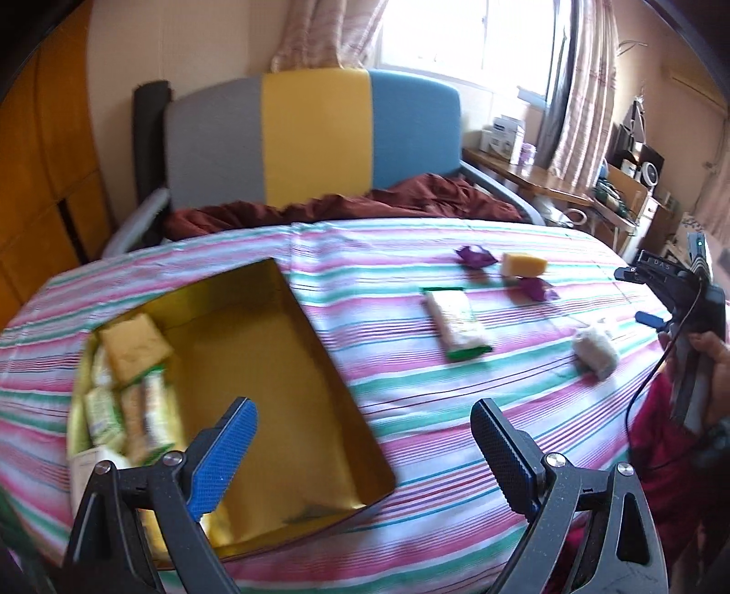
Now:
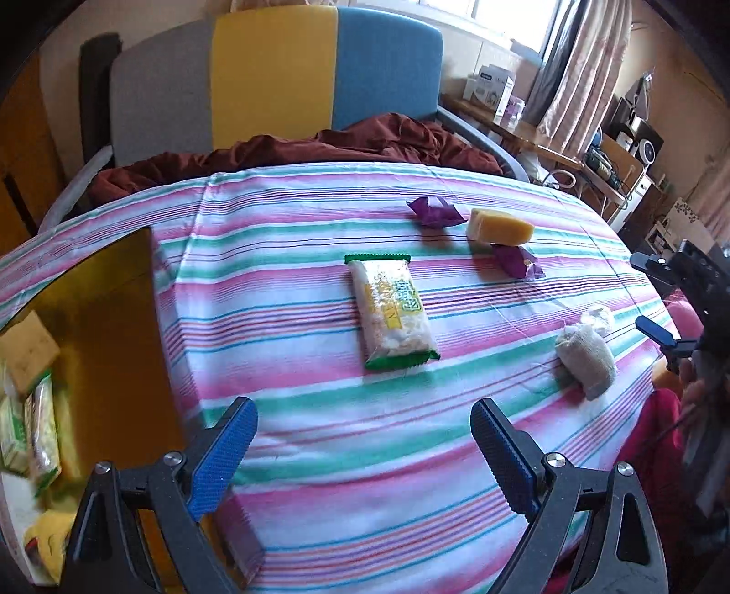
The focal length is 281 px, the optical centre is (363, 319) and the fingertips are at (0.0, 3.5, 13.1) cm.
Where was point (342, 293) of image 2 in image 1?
[422, 313]
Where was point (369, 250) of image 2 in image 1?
[435, 284]
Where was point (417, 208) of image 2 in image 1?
[463, 254]
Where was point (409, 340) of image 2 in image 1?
[473, 338]
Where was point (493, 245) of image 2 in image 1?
[520, 278]
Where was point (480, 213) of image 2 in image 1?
[508, 255]
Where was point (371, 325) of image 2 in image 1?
[447, 331]
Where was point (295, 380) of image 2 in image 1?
[401, 367]
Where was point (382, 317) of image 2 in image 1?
[453, 325]
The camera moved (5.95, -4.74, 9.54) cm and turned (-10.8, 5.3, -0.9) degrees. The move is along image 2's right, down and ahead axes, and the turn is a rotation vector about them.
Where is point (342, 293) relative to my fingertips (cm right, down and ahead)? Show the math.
Same point in image 1: (422, 313)
Lens distortion: small
Without the rotation = (422, 313) rotated by (10.8, -5.3, 0.9) degrees = (397, 260)
Shift in x = 397 − 342 = 55 px
Pixels from centre = 397 − 363 = 34 px
Depth = (focal length × move right − pixels from centre × move ahead) ÷ shift = (281 × 5.95 − 34 × 9.54) ÷ 55 = (1671.95 − 324.36) ÷ 55 = 1347.59 ÷ 55 = 24.5 cm
Right of the camera = (x − centre x) × depth ÷ focal length = (342 − 363) × 24.5 ÷ 281 = -1.8 cm
Down from the camera = (y − centre y) × depth ÷ focal length = (293 − 319) × 24.5 ÷ 281 = -2.3 cm
From the fingertips = (right, down, depth) − fingertips = (-1.8, -2.3, 24.5) − (0.0, 3.5, 13.1) = (-1.8, -5.8, 11.4) cm
Would the fingertips close on that exact spot? no
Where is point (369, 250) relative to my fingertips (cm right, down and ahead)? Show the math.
Same point in image 1: (435, 284)
Lens distortion: small
Without the rotation = (435, 284) rotated by (10.8, -5.3, 0.9) degrees = (411, 230)
Shift in x = 411 − 369 = 42 px
Pixels from centre = 411 − 363 = 48 px
Depth = (focal length × move right − pixels from centre × move ahead) ÷ shift = (281 × 5.95 − 48 × 9.54) ÷ 42 = (1671.95 − 457.92) ÷ 42 = 1214.03 ÷ 42 = 28.9 cm
Right of the camera ≈ 0.7 cm
Down from the camera ≈ -7.2 cm
From the fingertips = (right, down, depth) − fingertips = (0.7, -7.2, 28.9) − (0.0, 3.5, 13.1) = (0.7, -10.7, 15.8) cm
Would the fingertips close on that exact spot? no
